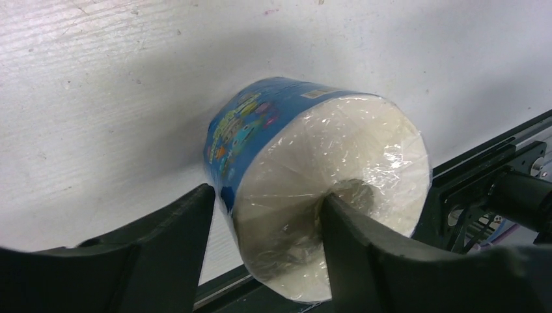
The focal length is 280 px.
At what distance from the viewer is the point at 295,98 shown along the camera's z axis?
0.131 metres

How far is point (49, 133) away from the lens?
0.544 ft

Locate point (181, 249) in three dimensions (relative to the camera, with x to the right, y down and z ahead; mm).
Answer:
(-32, 31, 98)

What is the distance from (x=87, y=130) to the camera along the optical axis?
6.82 inches

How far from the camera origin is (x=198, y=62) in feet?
0.612

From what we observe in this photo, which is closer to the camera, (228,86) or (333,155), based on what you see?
(333,155)

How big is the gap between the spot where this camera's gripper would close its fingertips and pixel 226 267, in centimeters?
13.3

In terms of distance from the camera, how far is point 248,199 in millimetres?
115

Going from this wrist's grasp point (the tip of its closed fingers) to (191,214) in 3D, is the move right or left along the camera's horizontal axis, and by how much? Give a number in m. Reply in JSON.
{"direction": "left", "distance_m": 0.027}

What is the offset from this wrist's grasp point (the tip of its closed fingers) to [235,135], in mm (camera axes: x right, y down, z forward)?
(-14, -29, -6)

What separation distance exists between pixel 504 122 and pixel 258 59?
33.8 centimetres

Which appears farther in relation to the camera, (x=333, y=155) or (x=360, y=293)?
(x=333, y=155)

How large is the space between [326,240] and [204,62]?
0.139 metres

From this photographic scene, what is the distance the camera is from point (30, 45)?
150 millimetres

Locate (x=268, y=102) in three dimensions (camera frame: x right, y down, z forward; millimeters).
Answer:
(-3, -30, 145)

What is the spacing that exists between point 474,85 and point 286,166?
29.8cm

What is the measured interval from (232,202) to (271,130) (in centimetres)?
3.4

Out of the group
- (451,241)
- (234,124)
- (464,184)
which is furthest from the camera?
(451,241)

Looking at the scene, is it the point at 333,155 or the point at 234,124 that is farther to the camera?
the point at 234,124

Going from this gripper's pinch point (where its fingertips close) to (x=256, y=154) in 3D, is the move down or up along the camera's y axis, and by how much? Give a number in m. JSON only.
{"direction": "up", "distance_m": 0.019}

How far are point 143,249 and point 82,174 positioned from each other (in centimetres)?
14.3

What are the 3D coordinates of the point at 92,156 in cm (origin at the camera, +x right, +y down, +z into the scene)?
(-11.7, -0.2, 17.9)

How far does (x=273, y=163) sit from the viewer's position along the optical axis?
0.377 ft

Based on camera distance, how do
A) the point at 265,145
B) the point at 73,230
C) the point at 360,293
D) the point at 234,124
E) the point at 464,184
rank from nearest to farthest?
the point at 360,293, the point at 265,145, the point at 234,124, the point at 73,230, the point at 464,184

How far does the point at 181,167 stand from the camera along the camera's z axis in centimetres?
20.5

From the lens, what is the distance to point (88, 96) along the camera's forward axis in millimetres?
168

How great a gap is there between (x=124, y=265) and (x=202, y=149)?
150 mm
